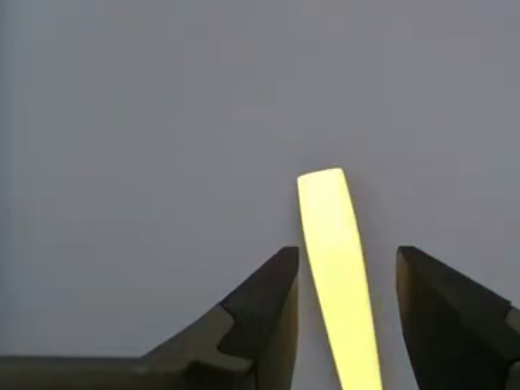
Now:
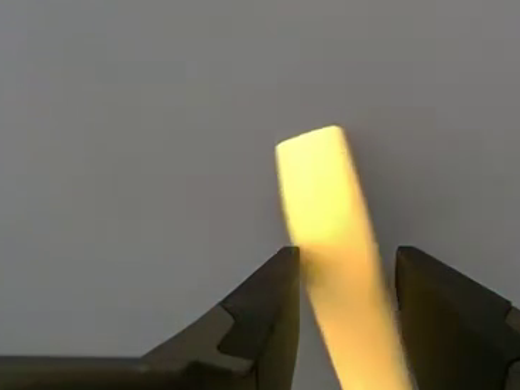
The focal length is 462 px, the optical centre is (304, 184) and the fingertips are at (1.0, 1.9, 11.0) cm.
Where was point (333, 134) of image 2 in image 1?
[337, 174]
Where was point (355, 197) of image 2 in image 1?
[352, 223]
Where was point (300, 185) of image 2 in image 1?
[312, 210]
